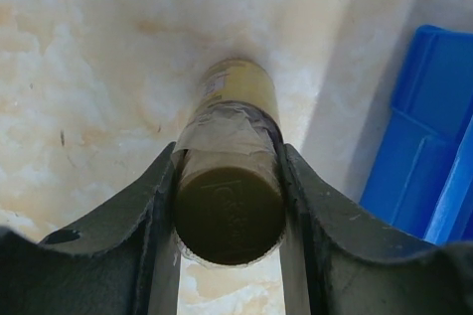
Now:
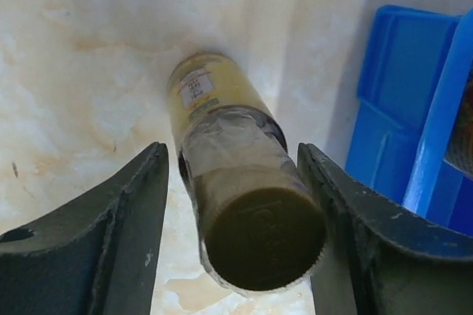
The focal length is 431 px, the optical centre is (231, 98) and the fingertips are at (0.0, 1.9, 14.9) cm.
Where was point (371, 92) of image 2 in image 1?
[405, 103]
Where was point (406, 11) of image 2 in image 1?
[446, 31]
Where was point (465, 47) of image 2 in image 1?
out of view
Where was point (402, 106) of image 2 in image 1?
[436, 117]
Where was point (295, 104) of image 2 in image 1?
[332, 108]
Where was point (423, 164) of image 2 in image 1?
[461, 166]
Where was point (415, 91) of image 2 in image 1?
[454, 102]
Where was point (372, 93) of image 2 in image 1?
[406, 104]
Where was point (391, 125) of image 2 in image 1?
[426, 132]
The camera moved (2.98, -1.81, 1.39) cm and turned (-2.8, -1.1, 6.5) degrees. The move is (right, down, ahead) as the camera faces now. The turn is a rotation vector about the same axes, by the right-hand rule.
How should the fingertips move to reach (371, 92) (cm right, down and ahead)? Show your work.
Same point in image 1: (405, 103)
Lens distortion: small
Without the rotation = (405, 103) rotated by (2.8, 1.1, -6.5) degrees = (413, 62)
Parallax in x = 413 - 371 = 42 px
Pixels from centre = 413 - 231 = 182 px
Depth = (focal length * move right - pixels from centre * move ahead) / parallax = (431 * 2.98 - 182 * 1.39) / 42 = (1284.38 - 252.98) / 42 = 1031.4 / 42 = 24.6 cm
Right of the camera = (x - centre x) * depth / focal length = (371 - 231) * 24.6 / 431 = 8.0 cm
Down from the camera = (y - centre y) * depth / focal length = (92 - 98) * 24.6 / 431 = -0.3 cm
From the fingertips = (right, down, depth) - fingertips = (8.0, -0.3, 24.6) - (0.0, 1.9, 14.9) = (8.0, -2.2, 9.7) cm
Is that point where the fingertips would close? no
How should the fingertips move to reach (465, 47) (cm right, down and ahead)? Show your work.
Same point in image 1: out of view, so can't triangulate
Estimated depth ≈ 16.5 cm
Right of the camera = (x - centre x) * depth / focal length = (465 - 231) * 16.5 / 431 = 9.0 cm
Down from the camera = (y - centre y) * depth / focal length = (47 - 98) * 16.5 / 431 = -2.0 cm
From the fingertips = (right, down, depth) - fingertips = (9.0, -2.0, 16.5) - (0.0, 1.9, 14.9) = (9.0, -3.9, 1.6) cm
Is that point where the fingertips would close? no
